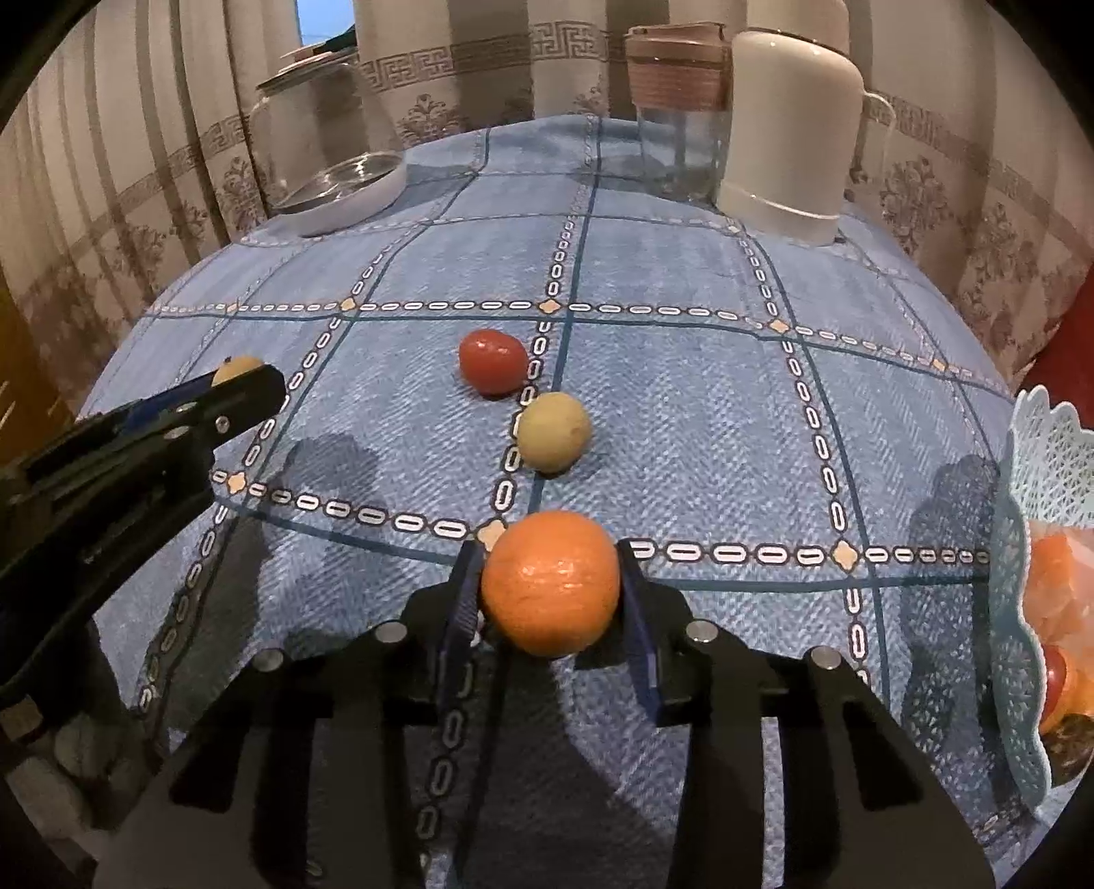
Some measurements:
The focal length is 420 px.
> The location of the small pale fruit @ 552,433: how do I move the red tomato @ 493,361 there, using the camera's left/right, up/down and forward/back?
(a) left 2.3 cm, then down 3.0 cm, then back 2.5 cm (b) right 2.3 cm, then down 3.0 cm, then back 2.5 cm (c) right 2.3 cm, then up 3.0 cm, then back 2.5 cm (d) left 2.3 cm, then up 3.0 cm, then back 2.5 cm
b
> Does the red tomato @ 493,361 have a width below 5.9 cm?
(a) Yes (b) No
a
